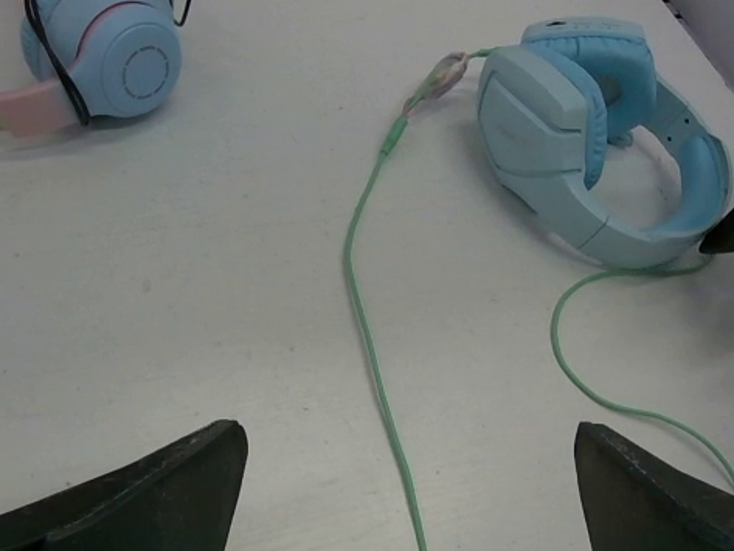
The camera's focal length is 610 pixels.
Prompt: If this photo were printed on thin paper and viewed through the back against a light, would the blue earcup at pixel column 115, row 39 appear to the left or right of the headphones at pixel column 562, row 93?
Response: right

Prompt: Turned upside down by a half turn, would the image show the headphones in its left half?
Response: yes

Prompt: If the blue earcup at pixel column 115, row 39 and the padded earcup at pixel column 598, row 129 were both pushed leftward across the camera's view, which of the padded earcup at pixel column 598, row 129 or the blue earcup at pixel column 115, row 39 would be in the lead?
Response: the blue earcup

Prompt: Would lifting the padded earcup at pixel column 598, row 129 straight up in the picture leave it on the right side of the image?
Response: yes

